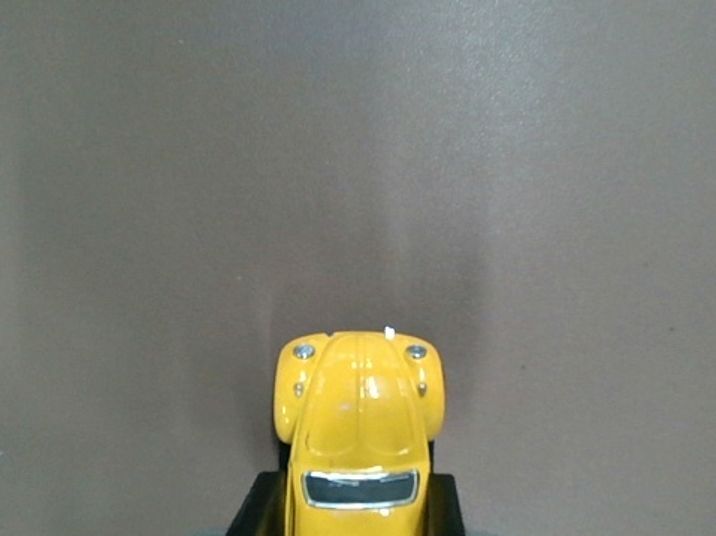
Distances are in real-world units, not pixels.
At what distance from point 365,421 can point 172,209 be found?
86 mm

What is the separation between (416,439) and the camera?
14.0 centimetres

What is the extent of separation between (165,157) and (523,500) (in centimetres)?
14.9

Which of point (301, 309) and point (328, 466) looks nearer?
point (328, 466)

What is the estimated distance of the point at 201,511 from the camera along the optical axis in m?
0.172

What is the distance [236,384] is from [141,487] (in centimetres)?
4.2

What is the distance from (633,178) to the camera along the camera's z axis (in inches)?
6.73

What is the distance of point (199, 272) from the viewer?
0.174 metres

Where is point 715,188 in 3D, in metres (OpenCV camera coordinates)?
(0.109, -0.024, 0.170)

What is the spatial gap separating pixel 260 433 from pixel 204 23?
12.2 cm

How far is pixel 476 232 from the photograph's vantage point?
172mm

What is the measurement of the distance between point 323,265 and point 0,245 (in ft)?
0.310

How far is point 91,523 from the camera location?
0.173m

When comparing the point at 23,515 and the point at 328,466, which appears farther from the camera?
the point at 23,515

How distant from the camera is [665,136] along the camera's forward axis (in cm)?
17.1

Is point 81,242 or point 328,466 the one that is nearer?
point 328,466

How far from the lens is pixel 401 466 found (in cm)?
13.7

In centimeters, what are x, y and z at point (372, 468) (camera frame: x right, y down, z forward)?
(0.4, 4.8, 13.7)

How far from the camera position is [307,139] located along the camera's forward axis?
174mm

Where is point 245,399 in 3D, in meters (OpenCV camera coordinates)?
(-0.033, 0.039, 0.173)
